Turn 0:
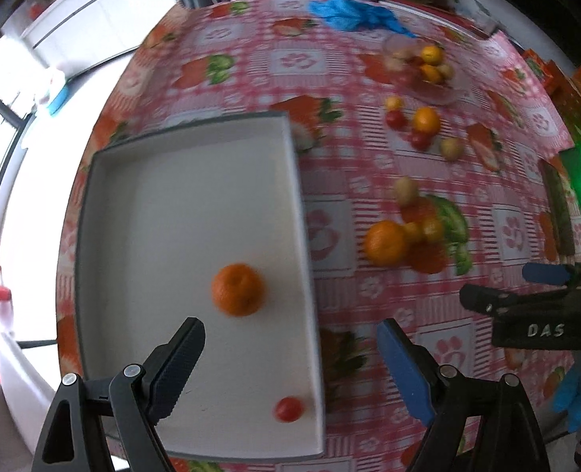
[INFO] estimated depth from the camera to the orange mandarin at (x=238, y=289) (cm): 16.7
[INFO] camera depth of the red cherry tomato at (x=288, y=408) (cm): 16.0
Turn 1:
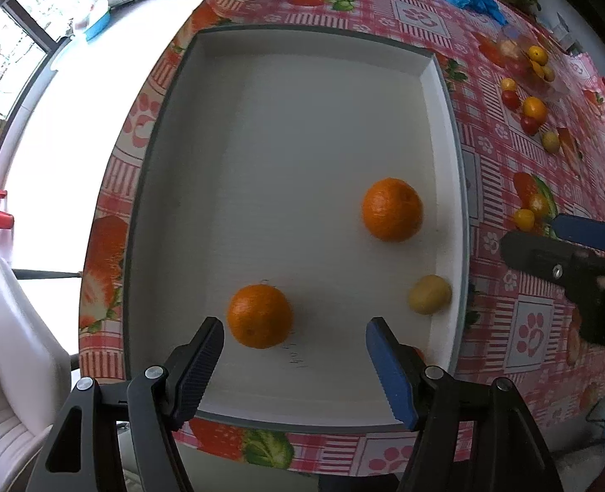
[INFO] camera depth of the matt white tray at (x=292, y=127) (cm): 18.5
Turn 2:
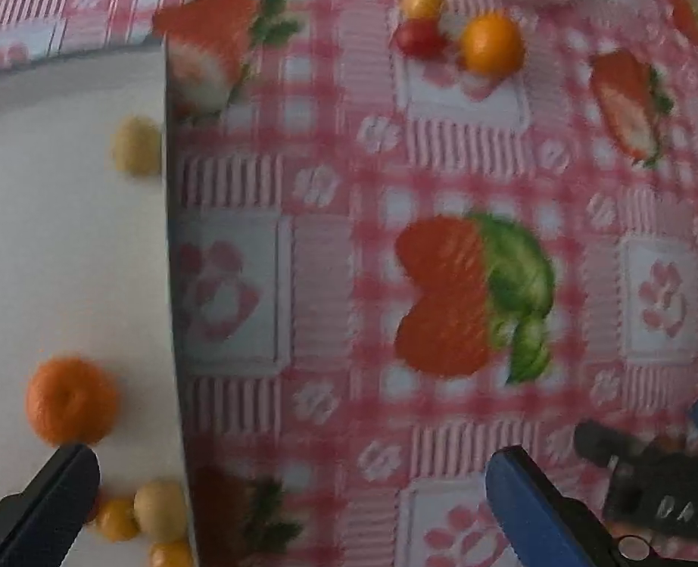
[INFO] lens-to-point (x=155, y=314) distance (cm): 20.8
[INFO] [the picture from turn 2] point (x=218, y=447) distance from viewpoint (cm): 20.7
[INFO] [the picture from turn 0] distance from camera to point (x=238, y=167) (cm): 23.1
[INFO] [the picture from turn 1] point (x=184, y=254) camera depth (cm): 17.2
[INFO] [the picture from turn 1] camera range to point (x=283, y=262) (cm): 17.3
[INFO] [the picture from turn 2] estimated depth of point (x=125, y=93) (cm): 21.4
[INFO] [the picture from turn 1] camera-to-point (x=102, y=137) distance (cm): 20.6
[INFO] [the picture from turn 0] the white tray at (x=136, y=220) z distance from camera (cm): 21.6
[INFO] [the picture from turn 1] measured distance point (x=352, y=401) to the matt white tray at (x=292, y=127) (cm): 21.2
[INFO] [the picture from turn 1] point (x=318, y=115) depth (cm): 18.7
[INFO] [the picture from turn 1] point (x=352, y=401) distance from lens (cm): 16.2
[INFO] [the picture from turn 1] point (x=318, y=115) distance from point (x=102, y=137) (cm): 23.8
